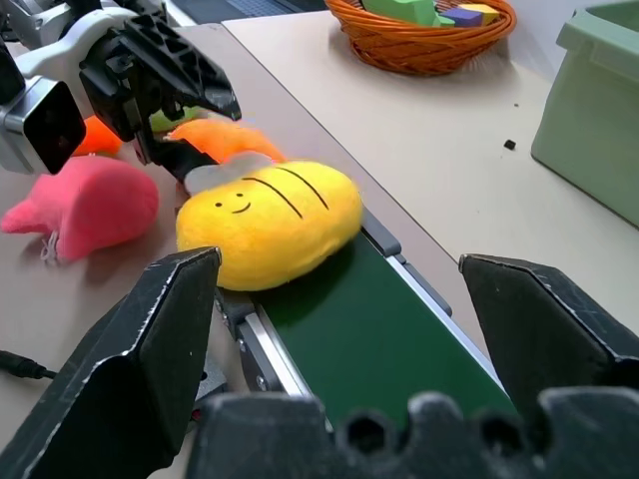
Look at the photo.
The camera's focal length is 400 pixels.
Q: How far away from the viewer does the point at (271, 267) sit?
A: Its depth is about 8.0 in.
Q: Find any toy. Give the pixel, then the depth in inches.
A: (271, 221), 8.0 in
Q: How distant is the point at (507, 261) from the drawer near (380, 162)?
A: I can't tell, because I don't see any drawer.
